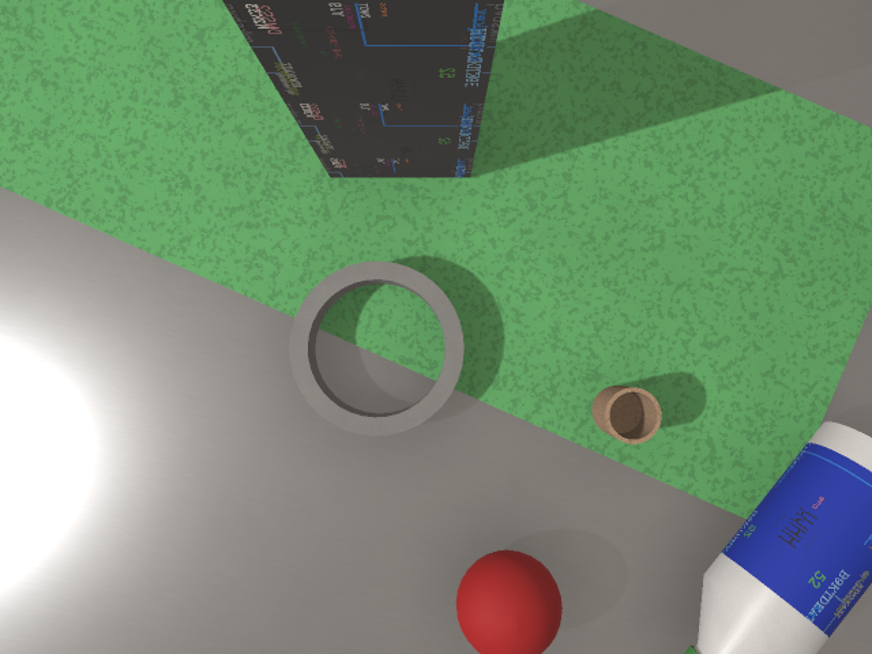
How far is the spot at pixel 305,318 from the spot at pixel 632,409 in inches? 7.6 inches
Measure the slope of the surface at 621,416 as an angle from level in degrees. 0°
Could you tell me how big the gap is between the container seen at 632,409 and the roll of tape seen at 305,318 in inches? 3.1 inches
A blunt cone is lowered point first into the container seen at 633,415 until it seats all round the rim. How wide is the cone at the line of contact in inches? 1.0 inches
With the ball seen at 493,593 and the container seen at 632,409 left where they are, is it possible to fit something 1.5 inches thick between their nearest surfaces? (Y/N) Y
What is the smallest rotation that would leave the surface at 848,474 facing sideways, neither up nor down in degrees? 49°
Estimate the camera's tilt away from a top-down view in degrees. 2°
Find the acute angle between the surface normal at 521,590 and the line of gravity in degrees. 36°
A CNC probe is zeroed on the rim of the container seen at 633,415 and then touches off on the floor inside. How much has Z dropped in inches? 1.0 inches
